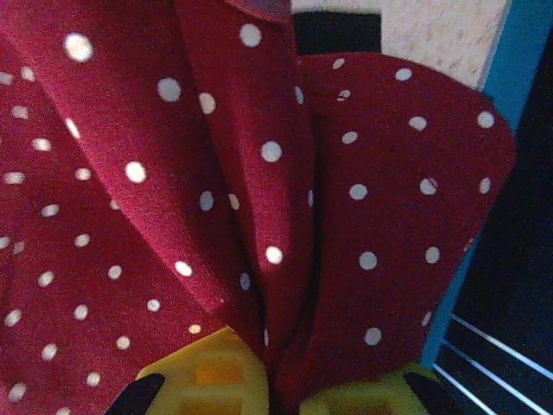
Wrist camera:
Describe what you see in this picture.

A dark red fabric with white polka dots fills most of the view, with two yellow gripper fingers at the bottom and a blue edge on the right.

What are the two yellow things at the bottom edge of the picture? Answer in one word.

Fingers

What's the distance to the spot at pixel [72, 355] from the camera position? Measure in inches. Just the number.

4.4

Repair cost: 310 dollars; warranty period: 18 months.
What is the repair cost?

The repair cost is 310 dollars.

